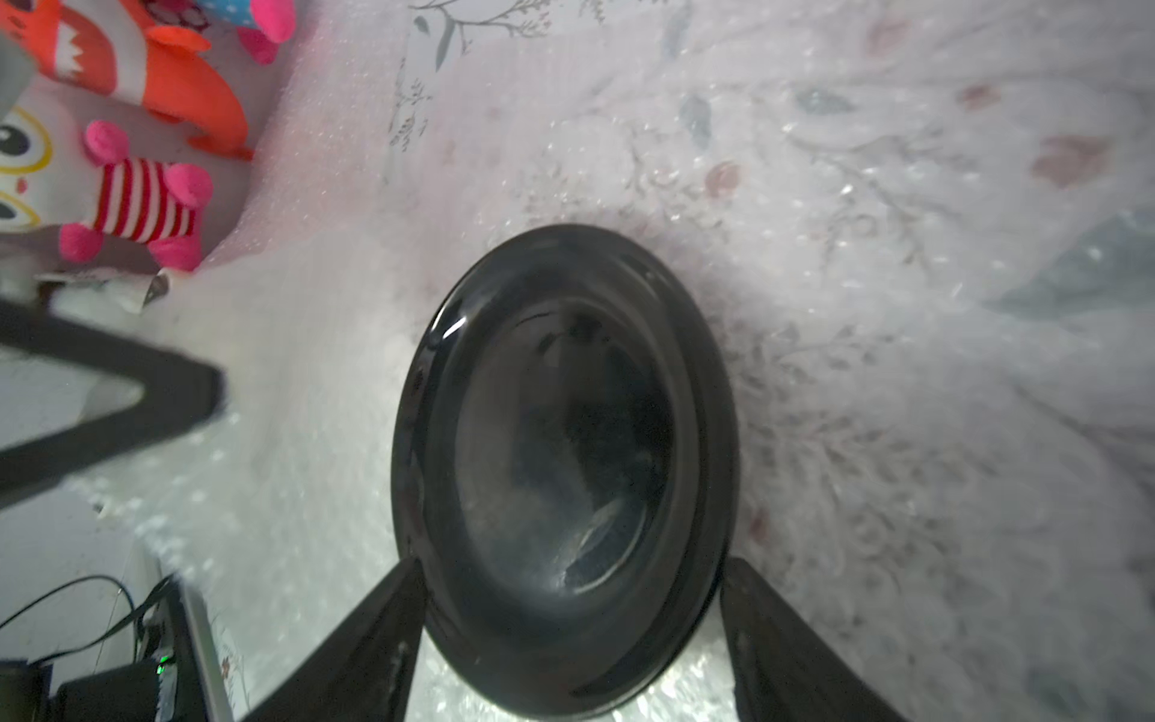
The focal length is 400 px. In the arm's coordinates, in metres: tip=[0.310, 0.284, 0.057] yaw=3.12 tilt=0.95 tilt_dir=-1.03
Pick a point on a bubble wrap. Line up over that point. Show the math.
Bubble wrap: at (880, 171)
Where the gripper would land: (640, 564)
Error right in the image ≈ 0.075 m
Error up in the image ≈ 0.099 m
Image right, in the arm's axes = (cos(yaw), sin(yaw)) = (cos(3.12), sin(3.12)) = (-1.000, 0.022)
Image up, in the arm's axes = (-sin(yaw), cos(yaw)) = (-0.022, -1.000)
Move = error right * image right + error up * image up = 0.075 * (-1.000, 0.022) + 0.099 * (-0.022, -1.000) = (-0.077, -0.097) m
New position = tip + move = (0.310, 0.284) + (-0.077, -0.097) = (0.233, 0.187) m
Distance to move = sqrt((-0.077)^2 + (-0.097)^2) = 0.124 m
Lined up before moving (within 0.02 m)? 0.124 >= 0.02, so no
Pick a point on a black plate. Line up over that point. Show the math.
Black plate: at (567, 437)
Where the gripper would land: (640, 564)
Error right in the image ≈ -0.027 m
Error up in the image ≈ 0.036 m
Image right, in the arm's axes = (cos(yaw), sin(yaw)) = (cos(3.12), sin(3.12)) = (-1.000, 0.022)
Image up, in the arm's axes = (-sin(yaw), cos(yaw)) = (-0.022, -1.000)
Move = error right * image right + error up * image up = -0.027 * (-1.000, 0.022) + 0.036 * (-0.022, -1.000) = (0.026, -0.037) m
New position = tip + move = (0.310, 0.284) + (0.026, -0.037) = (0.336, 0.247) m
Distance to move = sqrt(0.026^2 + (-0.037)^2) = 0.045 m
Lined up before moving (within 0.02 m)? 0.045 >= 0.02, so no
